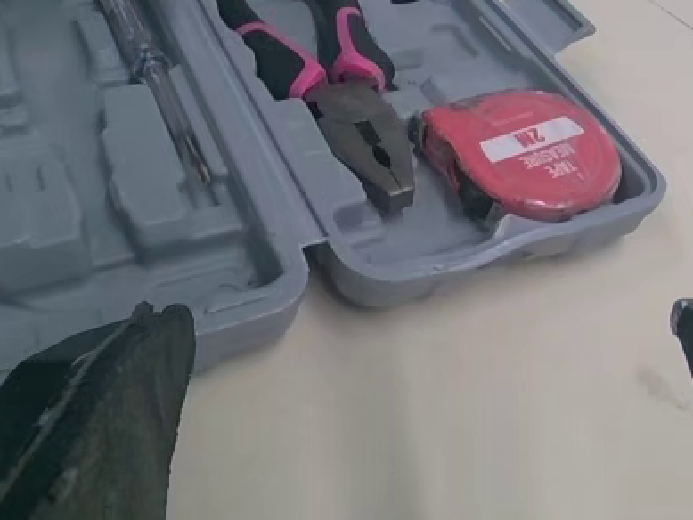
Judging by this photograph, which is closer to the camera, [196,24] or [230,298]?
[230,298]

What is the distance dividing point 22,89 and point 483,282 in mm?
165

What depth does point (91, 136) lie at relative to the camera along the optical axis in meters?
0.23

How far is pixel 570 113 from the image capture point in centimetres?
24.6

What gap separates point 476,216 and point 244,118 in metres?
0.08

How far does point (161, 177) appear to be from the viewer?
21.5 cm

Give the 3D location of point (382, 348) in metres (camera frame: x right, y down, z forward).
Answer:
(0.010, 0.025, 0.205)

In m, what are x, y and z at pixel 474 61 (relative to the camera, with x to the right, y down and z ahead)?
(0.052, -0.081, 0.281)

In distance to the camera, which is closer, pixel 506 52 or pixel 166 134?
pixel 166 134

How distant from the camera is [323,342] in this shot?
0.20 meters

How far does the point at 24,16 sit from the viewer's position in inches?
10.53

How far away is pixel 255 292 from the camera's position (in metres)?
0.19

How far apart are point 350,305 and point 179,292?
50 mm

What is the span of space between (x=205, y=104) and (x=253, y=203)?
1.86 inches

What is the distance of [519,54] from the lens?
28.1 centimetres

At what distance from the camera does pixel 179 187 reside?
0.702 ft

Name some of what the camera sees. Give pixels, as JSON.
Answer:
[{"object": "clear-handled screwdriver", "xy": [161, 81]}]
